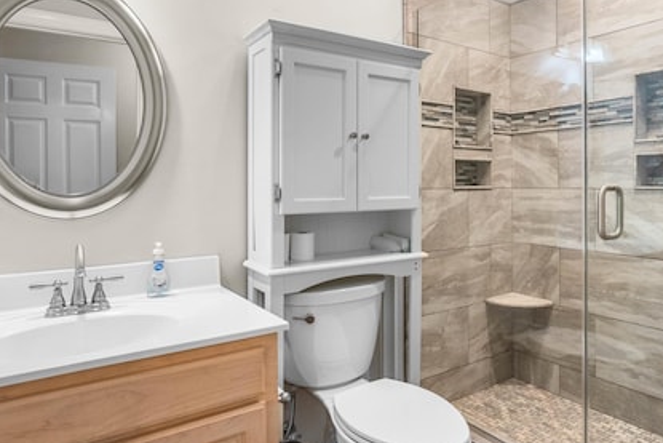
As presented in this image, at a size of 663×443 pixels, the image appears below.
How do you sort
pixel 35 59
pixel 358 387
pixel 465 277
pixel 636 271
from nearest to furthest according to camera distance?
pixel 35 59, pixel 358 387, pixel 636 271, pixel 465 277

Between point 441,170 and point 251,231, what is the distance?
106 centimetres

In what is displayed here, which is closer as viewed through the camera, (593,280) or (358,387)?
(358,387)

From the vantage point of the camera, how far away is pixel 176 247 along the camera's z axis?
1751 mm

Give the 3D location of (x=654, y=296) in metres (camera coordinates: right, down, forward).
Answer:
(1.43, 0.33, 2.12)

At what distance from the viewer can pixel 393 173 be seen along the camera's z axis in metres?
1.99

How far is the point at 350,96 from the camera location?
1836 millimetres

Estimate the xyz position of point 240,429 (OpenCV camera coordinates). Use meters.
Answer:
(-0.24, 0.55, 1.33)

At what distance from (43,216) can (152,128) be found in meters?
0.43

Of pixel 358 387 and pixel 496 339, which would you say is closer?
pixel 358 387

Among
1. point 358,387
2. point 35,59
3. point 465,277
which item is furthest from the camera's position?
point 465,277

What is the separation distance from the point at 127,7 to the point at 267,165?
71 centimetres

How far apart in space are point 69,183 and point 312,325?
3.12 feet

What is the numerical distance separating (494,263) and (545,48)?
1174 mm

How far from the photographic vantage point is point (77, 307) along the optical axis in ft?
4.93

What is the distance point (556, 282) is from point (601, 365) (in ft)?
1.47

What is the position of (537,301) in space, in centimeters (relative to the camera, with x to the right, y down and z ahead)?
(111, 42, 259)

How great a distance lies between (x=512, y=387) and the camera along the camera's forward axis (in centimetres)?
270

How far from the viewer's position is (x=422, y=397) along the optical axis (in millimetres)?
1710

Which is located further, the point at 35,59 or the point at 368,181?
the point at 368,181

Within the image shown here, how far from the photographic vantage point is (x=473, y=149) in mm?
2558

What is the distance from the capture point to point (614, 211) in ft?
6.92

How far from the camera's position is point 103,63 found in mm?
1588
